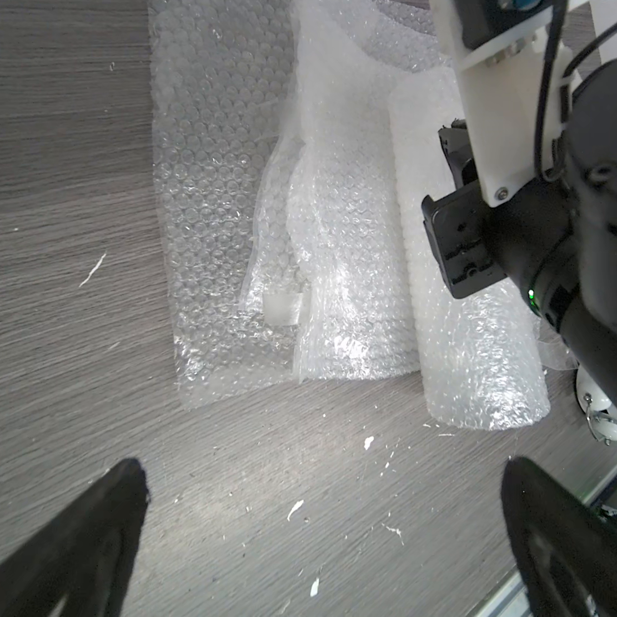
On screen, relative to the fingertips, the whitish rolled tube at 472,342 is higher.
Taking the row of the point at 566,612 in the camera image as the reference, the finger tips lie above it.
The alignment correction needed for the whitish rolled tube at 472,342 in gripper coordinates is 11.3 cm to the right and 8.0 cm down.
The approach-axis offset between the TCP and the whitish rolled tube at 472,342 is 15.9 cm.
